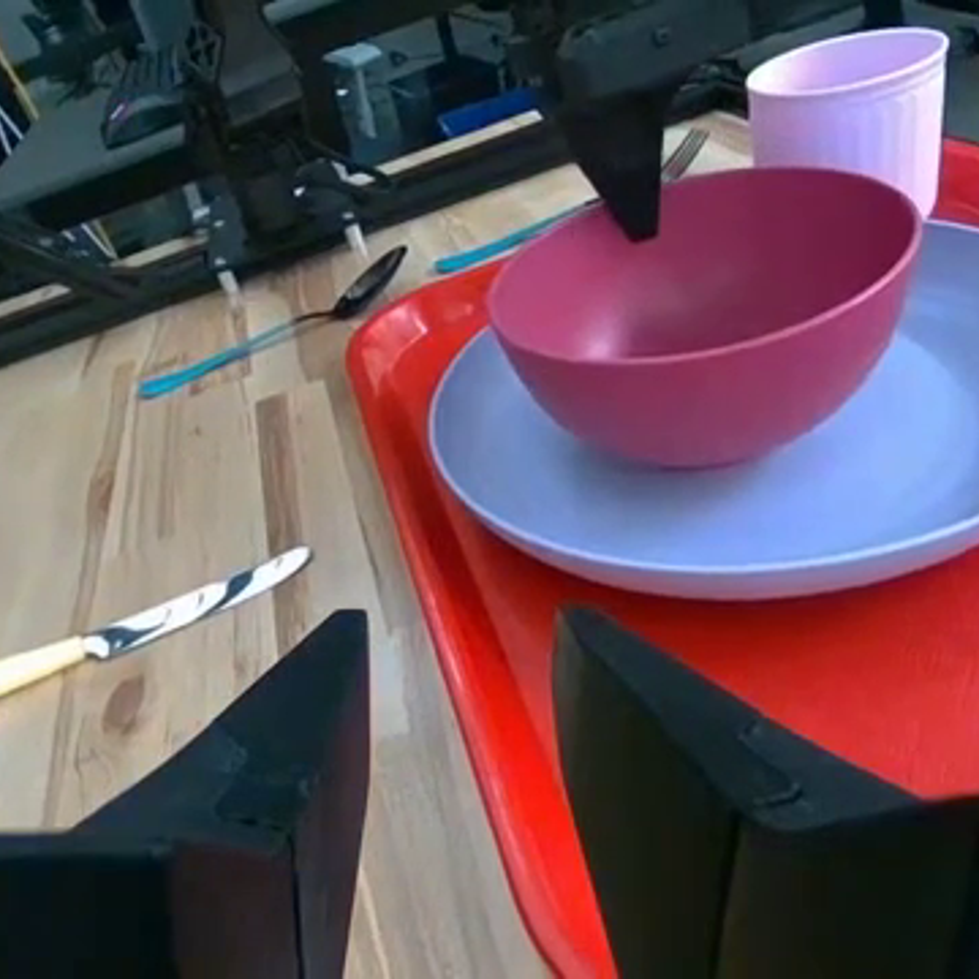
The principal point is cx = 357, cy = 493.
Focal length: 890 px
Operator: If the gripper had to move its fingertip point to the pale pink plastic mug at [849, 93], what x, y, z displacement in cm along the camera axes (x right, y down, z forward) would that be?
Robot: [20.6, -19.8, 28.6]
